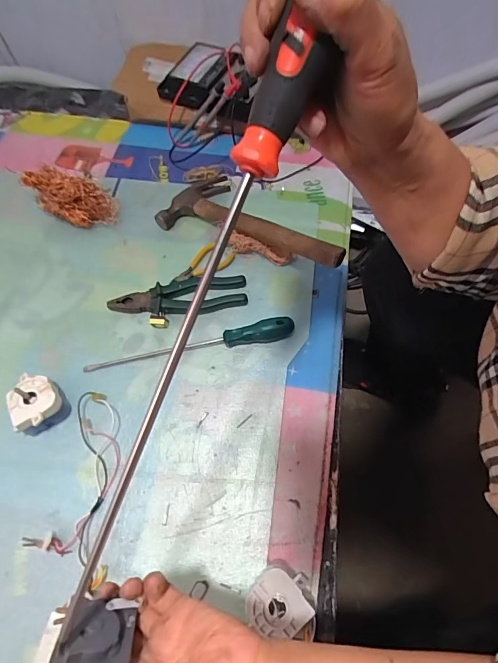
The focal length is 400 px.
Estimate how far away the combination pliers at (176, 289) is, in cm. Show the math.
Opposite edges: (107, 302), (246, 296)
Physical size parallel to the image plane ≈ 20.2 cm
Size in pixels = √((246 − 107)² + (302 − 296)²) = 139 px
Depth = focal length × physical size / size in pixels = 400 × 20.2 / 139 = 58.1 cm
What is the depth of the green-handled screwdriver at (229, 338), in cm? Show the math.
Opposite edges: (84, 367), (295, 325)
Physical size parallel to the image plane ≈ 29.2 cm
Size in pixels = √((295 − 84)² + (367 − 325)²) = 215 px
Depth = focal length × physical size / size in pixels = 400 × 29.2 / 215 = 54.3 cm
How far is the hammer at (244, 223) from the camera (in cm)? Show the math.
Opposite edges: (156, 213), (345, 253)
Physical size parallel to the image plane ≈ 28.3 cm
Size in pixels = √((345 − 156)² + (253 − 213)²) = 193 px
Depth = focal length × physical size / size in pixels = 400 × 28.3 / 193 = 58.7 cm
